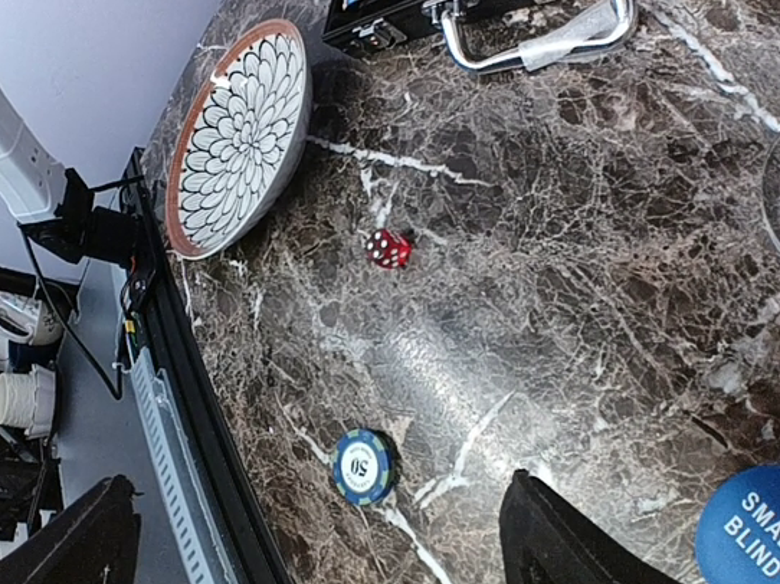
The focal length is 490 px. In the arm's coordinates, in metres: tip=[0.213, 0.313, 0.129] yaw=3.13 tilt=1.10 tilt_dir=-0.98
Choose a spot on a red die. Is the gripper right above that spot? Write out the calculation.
Red die: at (386, 248)
Spot straight below the gripper: (548, 466)
Gap right in the picture ≈ -0.066 m
Gap up in the picture ≈ 0.110 m
Picture right, in the arm's axes = (cos(yaw), sin(yaw)) = (cos(3.13), sin(3.13)) = (-1.000, 0.012)
Picture up, in the arm's axes = (-sin(yaw), cos(yaw)) = (-0.012, -1.000)
Move = gap right × picture right + gap up × picture up = -0.066 × (-1.000, 0.012) + 0.110 × (-0.012, -1.000) = (0.065, -0.111) m
Goal = tip + move = (0.213, 0.313) + (0.065, -0.111) = (0.278, 0.202) m
Length of the move = √(0.065² + (-0.111)²) = 0.129 m
Lined up (within 0.02 m)? 0.129 ≥ 0.02, so no
